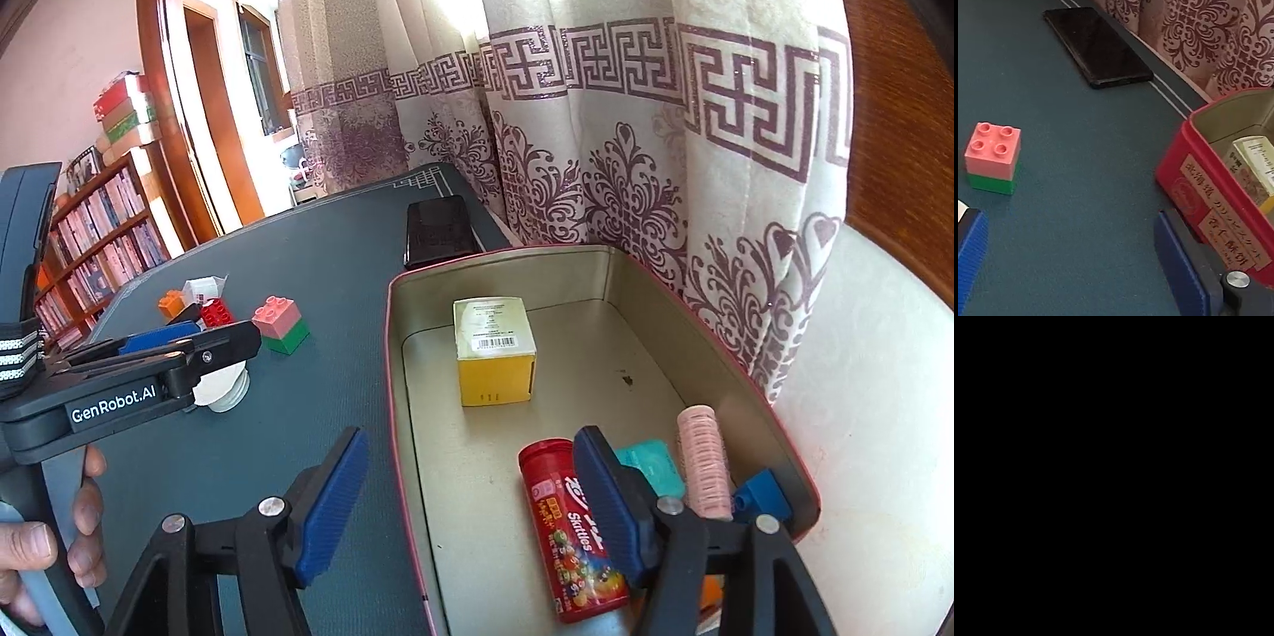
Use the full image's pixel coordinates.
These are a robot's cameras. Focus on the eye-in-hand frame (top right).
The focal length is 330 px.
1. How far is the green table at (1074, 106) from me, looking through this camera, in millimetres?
307 mm
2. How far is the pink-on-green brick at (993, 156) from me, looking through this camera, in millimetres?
207 mm
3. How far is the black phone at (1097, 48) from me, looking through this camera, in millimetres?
367 mm
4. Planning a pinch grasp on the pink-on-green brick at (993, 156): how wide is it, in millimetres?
35 mm
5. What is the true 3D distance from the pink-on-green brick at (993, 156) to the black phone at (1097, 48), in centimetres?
21.2 cm
